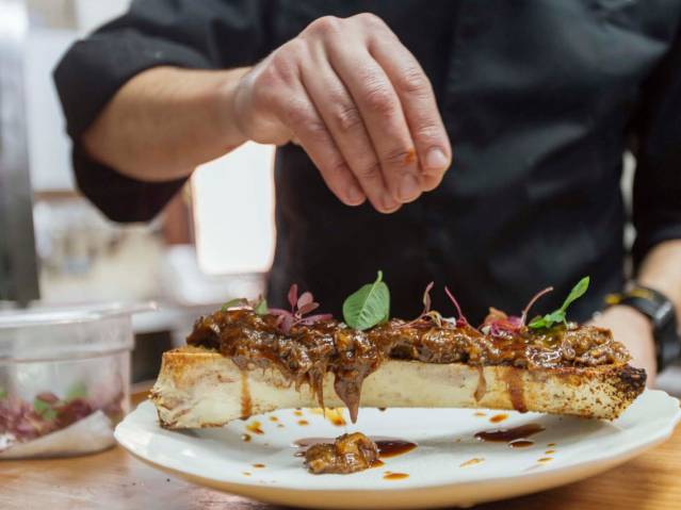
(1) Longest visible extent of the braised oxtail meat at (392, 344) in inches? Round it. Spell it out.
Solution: Nine inches
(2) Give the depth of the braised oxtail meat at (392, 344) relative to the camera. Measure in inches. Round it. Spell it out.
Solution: Twenty-three inches
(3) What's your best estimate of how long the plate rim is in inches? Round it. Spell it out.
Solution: Ten inches
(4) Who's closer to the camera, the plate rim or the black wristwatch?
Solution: The plate rim
